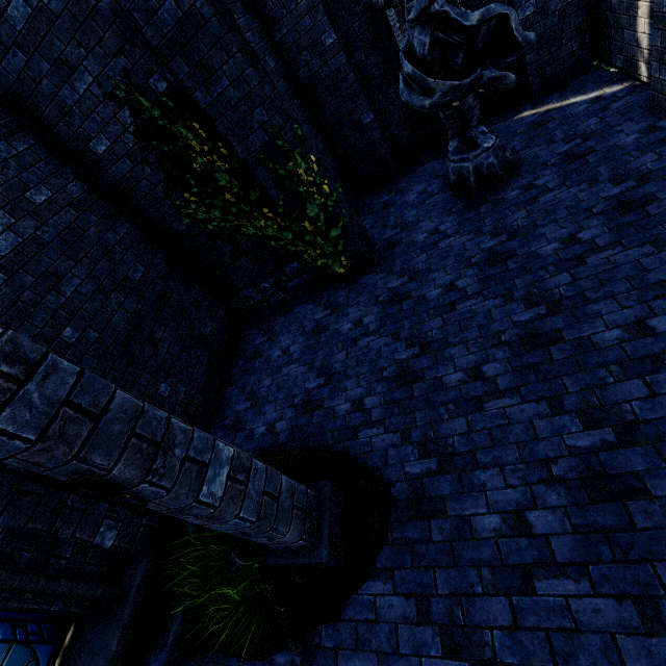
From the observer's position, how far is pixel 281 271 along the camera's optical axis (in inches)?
263

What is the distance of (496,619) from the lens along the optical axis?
2471mm

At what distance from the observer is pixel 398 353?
15.0 feet

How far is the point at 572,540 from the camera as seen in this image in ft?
8.21

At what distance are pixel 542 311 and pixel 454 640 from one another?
320 cm

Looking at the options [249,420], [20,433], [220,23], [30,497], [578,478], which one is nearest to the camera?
[20,433]

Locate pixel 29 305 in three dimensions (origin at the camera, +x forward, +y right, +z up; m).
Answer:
(4.16, -3.79, 0.34)

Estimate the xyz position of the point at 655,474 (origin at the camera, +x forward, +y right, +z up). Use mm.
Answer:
(2479, 2397, -1049)

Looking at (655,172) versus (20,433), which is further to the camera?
(655,172)

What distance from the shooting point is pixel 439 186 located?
6562mm

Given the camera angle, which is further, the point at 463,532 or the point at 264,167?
the point at 264,167

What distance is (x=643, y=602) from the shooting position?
2152 mm

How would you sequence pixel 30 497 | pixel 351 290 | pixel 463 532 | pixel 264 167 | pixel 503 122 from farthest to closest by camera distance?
pixel 503 122 → pixel 351 290 → pixel 264 167 → pixel 30 497 → pixel 463 532

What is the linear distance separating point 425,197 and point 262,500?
6.14 m

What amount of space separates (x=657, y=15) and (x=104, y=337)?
27.1ft

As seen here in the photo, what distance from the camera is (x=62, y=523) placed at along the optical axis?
3.69m

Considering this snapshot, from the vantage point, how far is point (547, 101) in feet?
20.6

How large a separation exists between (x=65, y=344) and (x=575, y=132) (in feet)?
26.7

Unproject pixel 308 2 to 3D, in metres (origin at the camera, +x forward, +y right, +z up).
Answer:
(5.77, -0.42, 5.72)

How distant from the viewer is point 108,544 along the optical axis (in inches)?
157

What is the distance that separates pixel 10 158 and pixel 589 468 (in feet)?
24.9

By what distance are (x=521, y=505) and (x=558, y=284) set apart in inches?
98.0

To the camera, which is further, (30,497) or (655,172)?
(655,172)
